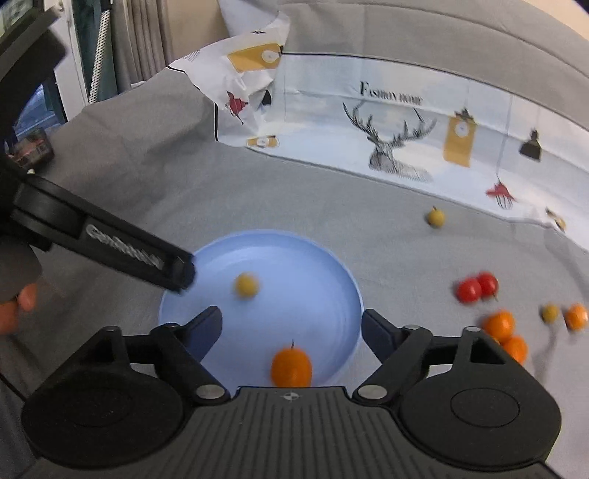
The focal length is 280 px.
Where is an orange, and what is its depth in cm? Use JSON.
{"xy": [291, 364], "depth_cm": 20.9}
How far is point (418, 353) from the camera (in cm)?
7.4
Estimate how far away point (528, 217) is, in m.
0.35
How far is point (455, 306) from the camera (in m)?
0.27
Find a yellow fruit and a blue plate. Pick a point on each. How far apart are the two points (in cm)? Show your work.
Yellow fruit: pixel (246, 283), depth ~ 27.5 cm
Blue plate: pixel (307, 301), depth ~ 27.4 cm
Offset in the image plane ~ 6.5 cm
Depth offset = 27.5 - 27.4 = 0.1 cm
Straight-line distance = sqrt(offset in the image plane**2 + depth offset**2) = sqrt(6.5**2 + 0.1**2) = 6.5 cm
